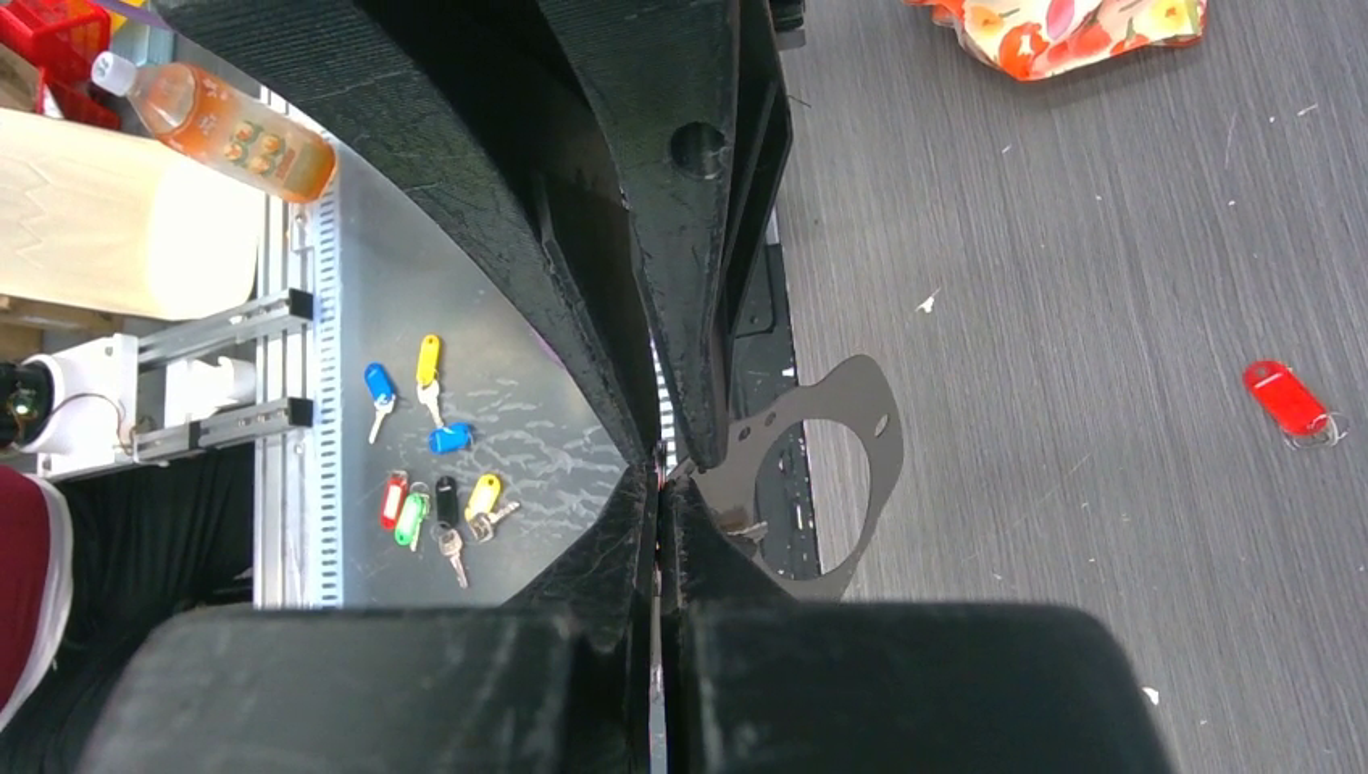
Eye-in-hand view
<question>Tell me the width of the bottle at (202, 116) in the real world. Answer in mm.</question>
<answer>75 millimeters</answer>
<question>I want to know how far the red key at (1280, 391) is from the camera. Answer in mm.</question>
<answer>408 millimeters</answer>
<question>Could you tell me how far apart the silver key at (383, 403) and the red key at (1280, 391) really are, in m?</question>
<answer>0.696 meters</answer>
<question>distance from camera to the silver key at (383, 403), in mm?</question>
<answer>677 millimeters</answer>
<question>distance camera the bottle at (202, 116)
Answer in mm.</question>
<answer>618 millimeters</answer>
